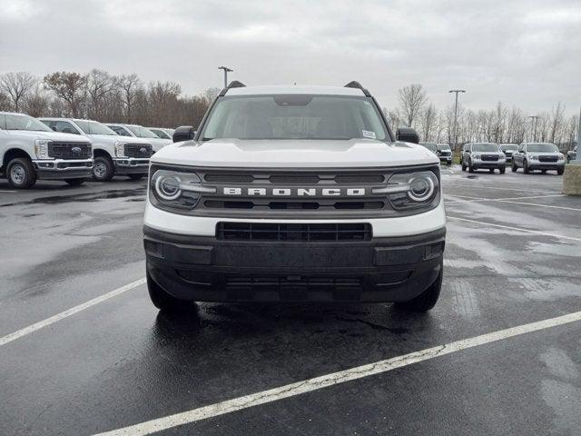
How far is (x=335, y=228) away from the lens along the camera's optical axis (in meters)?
2.88

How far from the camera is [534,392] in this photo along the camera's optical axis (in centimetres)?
270

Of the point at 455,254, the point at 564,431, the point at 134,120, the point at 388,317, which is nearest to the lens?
the point at 564,431

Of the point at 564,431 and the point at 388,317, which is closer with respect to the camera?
the point at 564,431

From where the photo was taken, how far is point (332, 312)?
13.1 ft

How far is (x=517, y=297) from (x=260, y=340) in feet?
8.00

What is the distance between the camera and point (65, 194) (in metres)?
12.9

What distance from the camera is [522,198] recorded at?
13.6 meters

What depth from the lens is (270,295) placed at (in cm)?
300

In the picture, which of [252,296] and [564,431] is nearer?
[564,431]

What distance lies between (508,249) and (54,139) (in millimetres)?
12278

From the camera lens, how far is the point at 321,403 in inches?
102

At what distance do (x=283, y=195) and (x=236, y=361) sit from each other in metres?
1.11

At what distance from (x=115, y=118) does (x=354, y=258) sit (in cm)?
7892

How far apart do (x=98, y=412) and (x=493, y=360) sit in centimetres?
237

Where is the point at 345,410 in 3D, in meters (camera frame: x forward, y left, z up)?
(2.53, -0.29, -1.00)

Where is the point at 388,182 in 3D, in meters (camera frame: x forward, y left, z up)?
(2.98, -0.60, 0.22)

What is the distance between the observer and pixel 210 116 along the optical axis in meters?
4.55

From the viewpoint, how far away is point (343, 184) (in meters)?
2.92

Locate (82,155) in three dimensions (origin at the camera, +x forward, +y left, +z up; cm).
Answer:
(1480, 635, 190)

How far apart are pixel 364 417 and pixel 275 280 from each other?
3.03 feet

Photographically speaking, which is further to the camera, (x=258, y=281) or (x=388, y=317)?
(x=388, y=317)

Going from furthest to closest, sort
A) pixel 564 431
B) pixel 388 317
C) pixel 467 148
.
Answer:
pixel 467 148 → pixel 388 317 → pixel 564 431
